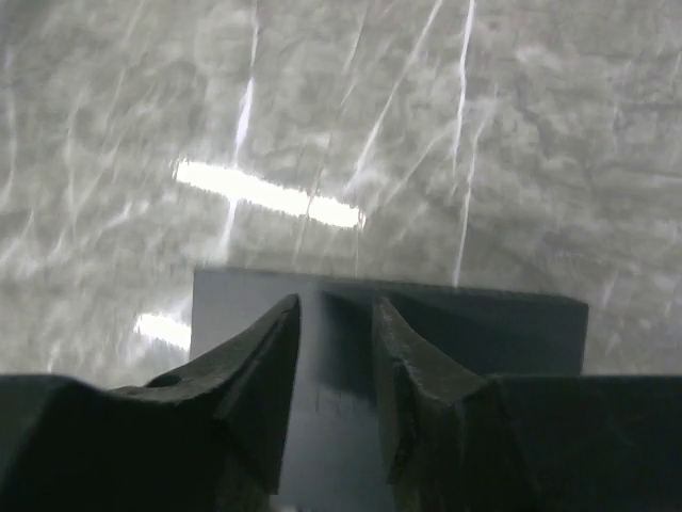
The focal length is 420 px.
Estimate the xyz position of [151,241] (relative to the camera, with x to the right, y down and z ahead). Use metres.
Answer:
(-0.098, -0.006, 0.206)

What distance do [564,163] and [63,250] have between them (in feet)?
0.803

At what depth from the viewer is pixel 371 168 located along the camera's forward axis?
190 mm

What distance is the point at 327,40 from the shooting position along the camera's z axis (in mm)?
191

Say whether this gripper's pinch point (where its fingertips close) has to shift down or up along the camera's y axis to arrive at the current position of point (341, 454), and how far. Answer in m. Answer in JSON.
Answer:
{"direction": "down", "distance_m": 0.064}

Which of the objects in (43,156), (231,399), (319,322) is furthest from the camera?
(43,156)

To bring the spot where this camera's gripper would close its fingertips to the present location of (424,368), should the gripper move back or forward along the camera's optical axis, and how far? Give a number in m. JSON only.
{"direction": "back", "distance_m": 0.065}

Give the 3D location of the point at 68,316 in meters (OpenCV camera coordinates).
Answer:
(-0.145, 0.032, 0.214)

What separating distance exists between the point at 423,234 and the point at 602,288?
80mm

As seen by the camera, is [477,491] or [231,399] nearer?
[477,491]

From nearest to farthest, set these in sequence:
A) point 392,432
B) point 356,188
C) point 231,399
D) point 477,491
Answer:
point 477,491 < point 231,399 < point 392,432 < point 356,188

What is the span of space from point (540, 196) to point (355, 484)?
0.474 ft

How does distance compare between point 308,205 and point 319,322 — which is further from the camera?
point 308,205

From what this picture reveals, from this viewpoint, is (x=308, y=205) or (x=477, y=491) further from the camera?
(x=308, y=205)

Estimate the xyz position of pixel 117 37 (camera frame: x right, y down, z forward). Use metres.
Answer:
(-0.114, -0.106, 0.204)

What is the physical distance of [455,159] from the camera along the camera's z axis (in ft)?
0.608

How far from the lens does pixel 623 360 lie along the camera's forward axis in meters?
0.179

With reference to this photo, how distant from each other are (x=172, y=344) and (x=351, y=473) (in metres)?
0.106

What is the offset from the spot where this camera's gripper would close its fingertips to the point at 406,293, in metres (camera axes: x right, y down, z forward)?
(0.028, -0.003, 0.016)

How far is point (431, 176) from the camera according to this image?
18.7cm

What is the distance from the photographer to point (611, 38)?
0.175 m

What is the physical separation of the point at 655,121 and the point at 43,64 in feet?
0.949

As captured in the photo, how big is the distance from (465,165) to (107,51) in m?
0.183

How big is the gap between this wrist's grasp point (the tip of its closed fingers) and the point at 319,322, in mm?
24

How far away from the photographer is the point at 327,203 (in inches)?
7.63

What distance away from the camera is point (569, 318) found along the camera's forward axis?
0.158 meters

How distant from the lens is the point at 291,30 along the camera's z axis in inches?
7.58
